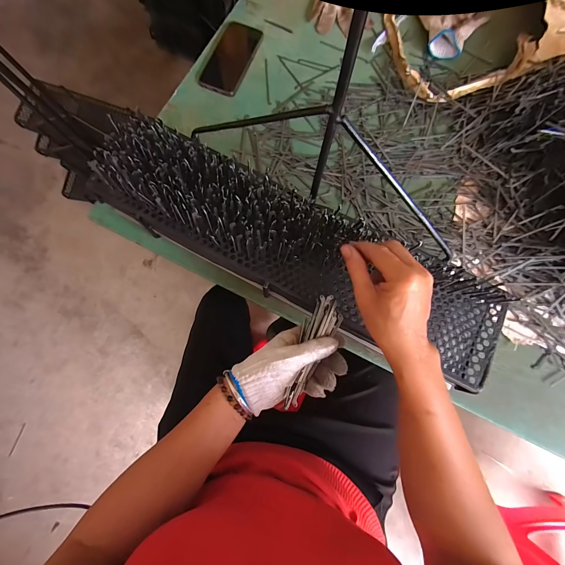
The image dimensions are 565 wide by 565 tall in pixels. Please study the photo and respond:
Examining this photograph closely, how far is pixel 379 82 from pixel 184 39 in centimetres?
103.6

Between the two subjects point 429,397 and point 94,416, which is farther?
point 94,416

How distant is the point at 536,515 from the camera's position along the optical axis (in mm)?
886

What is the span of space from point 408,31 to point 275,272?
615 millimetres

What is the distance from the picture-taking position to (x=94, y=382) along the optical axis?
39.86 inches

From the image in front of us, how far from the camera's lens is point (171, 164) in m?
0.369

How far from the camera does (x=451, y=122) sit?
53.9cm

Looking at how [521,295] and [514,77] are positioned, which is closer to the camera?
[521,295]

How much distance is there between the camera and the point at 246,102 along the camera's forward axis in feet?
1.795

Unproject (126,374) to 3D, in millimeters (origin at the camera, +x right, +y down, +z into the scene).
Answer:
(-574, 340, 1024)

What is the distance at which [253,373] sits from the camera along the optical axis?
12.36 inches

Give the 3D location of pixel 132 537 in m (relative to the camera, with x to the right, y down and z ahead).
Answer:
(-0.135, 0.229, 0.250)

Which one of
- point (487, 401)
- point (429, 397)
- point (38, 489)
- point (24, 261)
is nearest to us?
point (429, 397)

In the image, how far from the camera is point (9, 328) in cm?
104.4

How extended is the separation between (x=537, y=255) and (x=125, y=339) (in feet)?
3.978

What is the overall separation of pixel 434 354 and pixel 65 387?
1260 millimetres

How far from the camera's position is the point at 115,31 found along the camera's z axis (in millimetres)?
1314

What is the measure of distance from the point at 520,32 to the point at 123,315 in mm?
1367

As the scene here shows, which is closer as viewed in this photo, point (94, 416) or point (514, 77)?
point (514, 77)

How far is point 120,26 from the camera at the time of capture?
130.6 centimetres

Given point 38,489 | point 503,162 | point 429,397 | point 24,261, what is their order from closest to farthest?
point 429,397
point 503,162
point 38,489
point 24,261

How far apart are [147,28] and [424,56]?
1.365 metres

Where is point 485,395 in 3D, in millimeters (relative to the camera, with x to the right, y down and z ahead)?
(317, 176, 435)
